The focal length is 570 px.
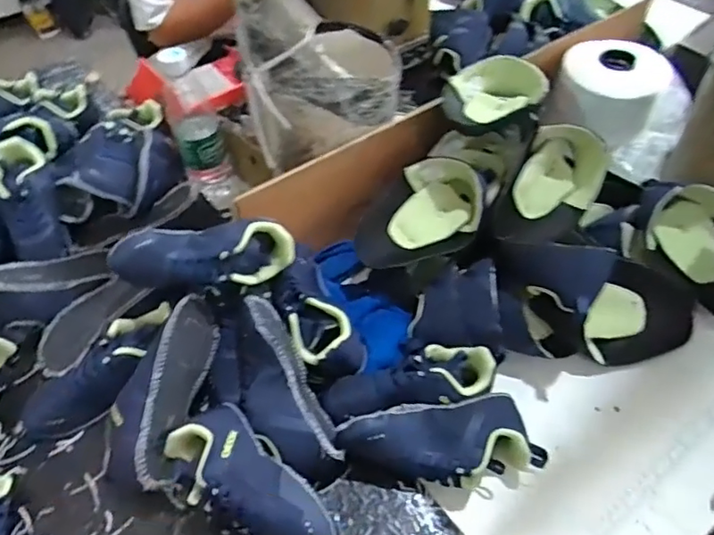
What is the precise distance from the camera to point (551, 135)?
0.717 metres

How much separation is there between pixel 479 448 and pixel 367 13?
2.218ft

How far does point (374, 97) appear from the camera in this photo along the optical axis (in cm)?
71.4

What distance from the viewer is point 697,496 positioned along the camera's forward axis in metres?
0.596

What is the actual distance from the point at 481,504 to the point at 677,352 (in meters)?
0.326

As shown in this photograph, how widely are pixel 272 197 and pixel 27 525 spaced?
1.420ft

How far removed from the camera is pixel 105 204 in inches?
31.75

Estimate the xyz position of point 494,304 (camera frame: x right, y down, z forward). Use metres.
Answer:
(0.158, 0.042, 0.650)

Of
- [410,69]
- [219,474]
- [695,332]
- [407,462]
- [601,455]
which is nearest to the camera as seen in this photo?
[219,474]

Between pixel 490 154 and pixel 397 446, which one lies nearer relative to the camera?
pixel 397 446

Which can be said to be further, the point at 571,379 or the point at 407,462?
the point at 571,379

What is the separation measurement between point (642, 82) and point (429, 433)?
60.4 cm

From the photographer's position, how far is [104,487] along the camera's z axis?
59.3 centimetres

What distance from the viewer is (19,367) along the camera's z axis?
69.2 cm

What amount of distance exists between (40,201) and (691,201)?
855mm

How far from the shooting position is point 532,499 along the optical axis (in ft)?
1.950

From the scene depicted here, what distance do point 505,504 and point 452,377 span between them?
0.461ft

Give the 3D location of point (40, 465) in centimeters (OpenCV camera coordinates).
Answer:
(-34.1, 21.4, 61.1)

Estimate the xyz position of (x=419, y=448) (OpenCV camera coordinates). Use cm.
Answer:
(6.2, 18.0, 56.6)

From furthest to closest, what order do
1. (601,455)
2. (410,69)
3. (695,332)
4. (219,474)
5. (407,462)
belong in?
1. (410,69)
2. (695,332)
3. (601,455)
4. (407,462)
5. (219,474)

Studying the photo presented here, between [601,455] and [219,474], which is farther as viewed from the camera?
[601,455]

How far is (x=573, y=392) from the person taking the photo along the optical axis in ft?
2.208

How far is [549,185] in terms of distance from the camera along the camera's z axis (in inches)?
28.36
